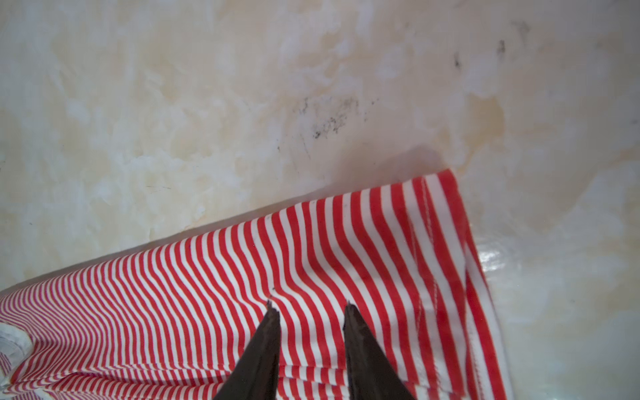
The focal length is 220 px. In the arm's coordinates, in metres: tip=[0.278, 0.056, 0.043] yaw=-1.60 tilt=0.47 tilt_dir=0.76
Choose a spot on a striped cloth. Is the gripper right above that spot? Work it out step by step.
Striped cloth: pixel (138, 327)
Spot straight below the gripper: (327, 284)
Offset right in the image ≈ -0.160 m
Offset up in the image ≈ -0.067 m
Image right, in the arm's axes = (cos(yaw), sin(yaw)) = (cos(-1.60), sin(-1.60)) = (-0.029, -1.000)
Image up, in the arm's axes = (-sin(yaw), cos(yaw)) = (1.000, -0.029)
Move = offset right × image right + offset up × image up = -0.160 × (-0.029, -1.000) + (-0.067) × (1.000, -0.029) = (-0.062, 0.162) m
New position = tip + move = (0.278, 0.056) + (-0.062, 0.162) = (0.216, 0.218) m
Distance to move = √((-0.062)² + 0.162²) = 0.173 m
Lined up (within 0.02 m)? 0.173 ≥ 0.02, so no
